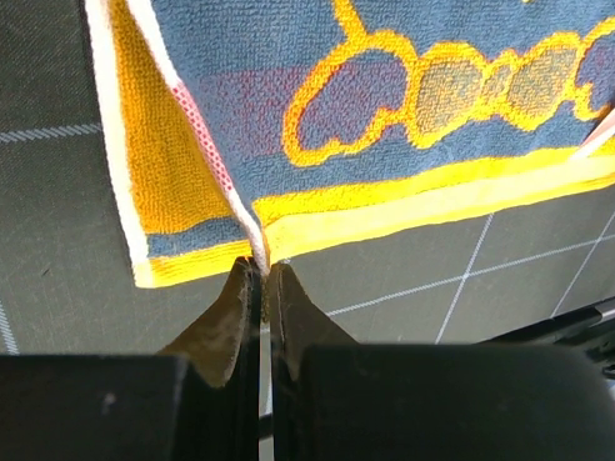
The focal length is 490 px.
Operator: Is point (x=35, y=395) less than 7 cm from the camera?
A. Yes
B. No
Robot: A
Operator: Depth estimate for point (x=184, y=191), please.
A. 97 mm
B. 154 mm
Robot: B
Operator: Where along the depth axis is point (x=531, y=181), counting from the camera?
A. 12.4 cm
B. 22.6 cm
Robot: B
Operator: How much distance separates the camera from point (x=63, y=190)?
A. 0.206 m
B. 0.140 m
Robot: B
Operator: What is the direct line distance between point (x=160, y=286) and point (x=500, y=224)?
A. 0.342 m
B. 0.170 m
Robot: B
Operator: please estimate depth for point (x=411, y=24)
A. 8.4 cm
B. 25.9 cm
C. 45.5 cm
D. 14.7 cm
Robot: D
